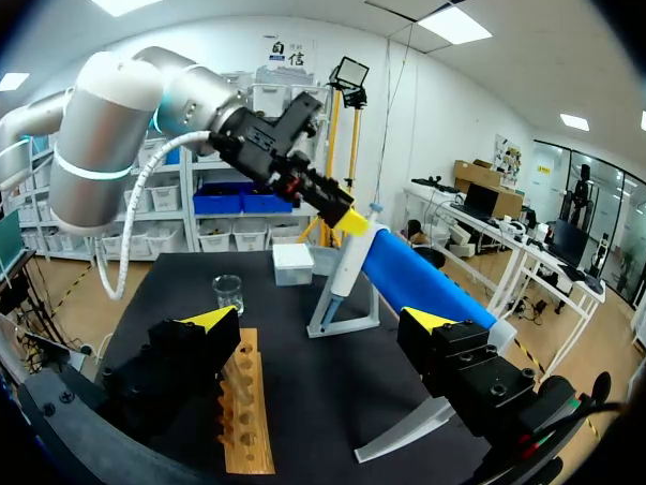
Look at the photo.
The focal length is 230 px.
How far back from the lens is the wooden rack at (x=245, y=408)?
About 0.7 feet.
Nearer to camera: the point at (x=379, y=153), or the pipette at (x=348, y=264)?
The pipette at (x=348, y=264).
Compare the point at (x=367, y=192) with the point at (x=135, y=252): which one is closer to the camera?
The point at (x=135, y=252).
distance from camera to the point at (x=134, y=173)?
About 4.5 feet.
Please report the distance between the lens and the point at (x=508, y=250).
About 9.3 feet.
